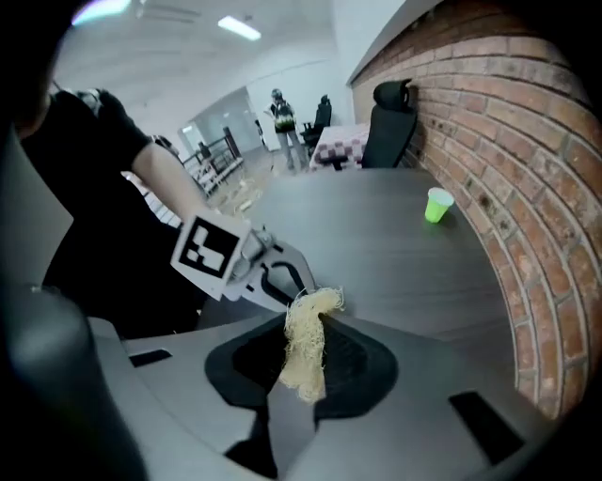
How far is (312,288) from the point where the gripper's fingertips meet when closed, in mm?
104

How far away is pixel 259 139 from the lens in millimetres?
3855

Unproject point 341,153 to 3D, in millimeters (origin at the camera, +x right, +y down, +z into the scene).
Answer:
(315, -737, 1056)

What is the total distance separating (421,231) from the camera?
0.334 meters

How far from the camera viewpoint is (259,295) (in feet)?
0.614

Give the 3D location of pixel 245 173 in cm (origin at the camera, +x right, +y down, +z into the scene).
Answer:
(-145.1, -169.4, 317.0)

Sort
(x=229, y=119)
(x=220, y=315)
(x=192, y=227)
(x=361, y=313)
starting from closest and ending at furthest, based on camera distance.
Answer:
(x=192, y=227) < (x=361, y=313) < (x=220, y=315) < (x=229, y=119)

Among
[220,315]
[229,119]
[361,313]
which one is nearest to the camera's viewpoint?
[361,313]

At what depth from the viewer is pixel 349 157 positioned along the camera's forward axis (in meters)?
1.069

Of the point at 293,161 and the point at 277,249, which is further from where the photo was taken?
the point at 293,161

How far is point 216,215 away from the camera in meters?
0.133

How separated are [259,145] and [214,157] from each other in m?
1.515

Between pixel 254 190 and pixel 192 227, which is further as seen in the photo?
pixel 254 190

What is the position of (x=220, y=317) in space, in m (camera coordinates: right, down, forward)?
(-0.213, 0.192, 0.309)

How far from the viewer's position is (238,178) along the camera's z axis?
3.055 metres

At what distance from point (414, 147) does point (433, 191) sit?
1.786 ft

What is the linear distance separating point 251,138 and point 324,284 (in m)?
5.125

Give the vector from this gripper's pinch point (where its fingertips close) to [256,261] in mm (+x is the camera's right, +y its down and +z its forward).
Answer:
(-58, -26, 80)

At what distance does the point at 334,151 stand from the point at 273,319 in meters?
1.283

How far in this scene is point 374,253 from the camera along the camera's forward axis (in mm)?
335

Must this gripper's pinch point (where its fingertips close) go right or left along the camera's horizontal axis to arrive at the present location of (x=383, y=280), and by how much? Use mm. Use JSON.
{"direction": "right", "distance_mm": 184}

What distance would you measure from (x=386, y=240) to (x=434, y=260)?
0.440ft

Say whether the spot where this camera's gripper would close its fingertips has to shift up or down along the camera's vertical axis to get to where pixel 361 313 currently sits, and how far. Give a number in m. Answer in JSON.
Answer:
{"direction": "down", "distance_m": 0.092}

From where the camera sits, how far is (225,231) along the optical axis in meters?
0.139

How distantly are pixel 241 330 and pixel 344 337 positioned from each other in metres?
0.058

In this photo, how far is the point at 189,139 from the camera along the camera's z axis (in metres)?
2.961

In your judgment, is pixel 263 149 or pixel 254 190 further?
pixel 263 149
